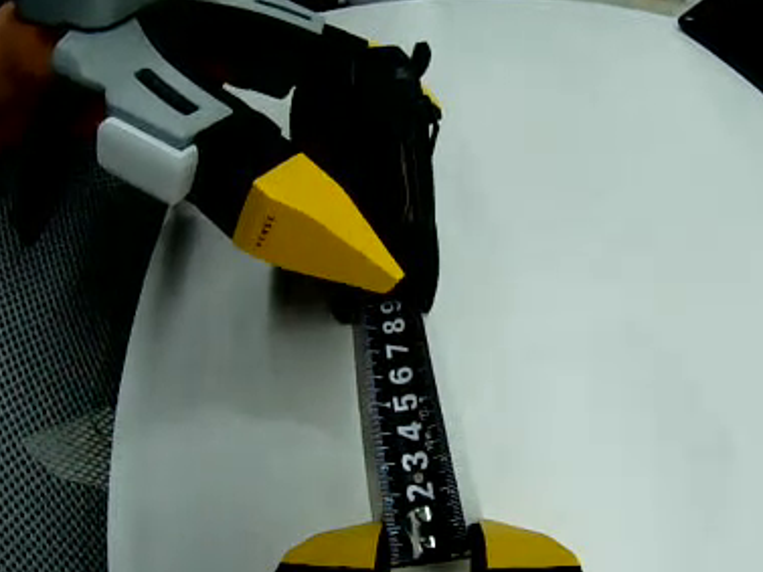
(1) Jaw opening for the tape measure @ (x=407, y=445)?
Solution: 0.9 in.
